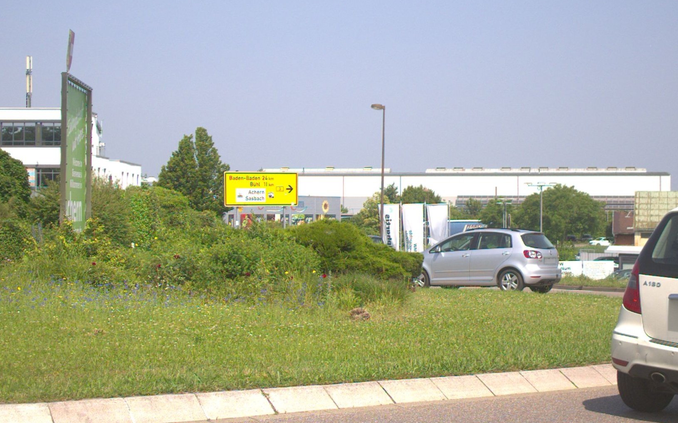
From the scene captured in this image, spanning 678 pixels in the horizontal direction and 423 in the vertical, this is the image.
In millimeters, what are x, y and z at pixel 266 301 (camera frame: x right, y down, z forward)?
(-818, 1008, 16090)

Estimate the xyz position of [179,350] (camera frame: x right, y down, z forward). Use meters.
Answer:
(-1.32, 1.14, 11.79)

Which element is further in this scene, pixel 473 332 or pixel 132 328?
pixel 473 332

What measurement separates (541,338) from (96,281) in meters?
5.24

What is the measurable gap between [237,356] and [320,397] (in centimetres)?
181

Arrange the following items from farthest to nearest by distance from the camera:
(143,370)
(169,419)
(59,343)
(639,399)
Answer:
(59,343)
(143,370)
(639,399)
(169,419)

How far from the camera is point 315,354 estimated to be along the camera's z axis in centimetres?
1202

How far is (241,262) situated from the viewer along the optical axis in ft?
58.7

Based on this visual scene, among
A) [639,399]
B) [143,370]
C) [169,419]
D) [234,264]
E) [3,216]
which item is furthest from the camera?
[3,216]

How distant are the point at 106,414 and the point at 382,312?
24.7ft

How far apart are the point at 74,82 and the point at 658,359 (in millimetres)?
13417

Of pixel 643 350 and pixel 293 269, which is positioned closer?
pixel 643 350

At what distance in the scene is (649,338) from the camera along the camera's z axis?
9.38m

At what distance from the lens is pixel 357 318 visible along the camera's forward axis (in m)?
15.7

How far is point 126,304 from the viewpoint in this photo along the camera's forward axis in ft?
47.2

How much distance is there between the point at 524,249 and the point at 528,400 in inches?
917

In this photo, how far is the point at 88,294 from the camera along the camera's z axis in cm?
1436

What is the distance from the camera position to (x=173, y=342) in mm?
12359

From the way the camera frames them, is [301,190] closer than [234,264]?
No

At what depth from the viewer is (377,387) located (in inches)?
407

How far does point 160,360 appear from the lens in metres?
11.2

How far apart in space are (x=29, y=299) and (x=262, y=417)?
5044mm

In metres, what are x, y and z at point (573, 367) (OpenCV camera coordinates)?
(1.97, 1.30, 11.99)
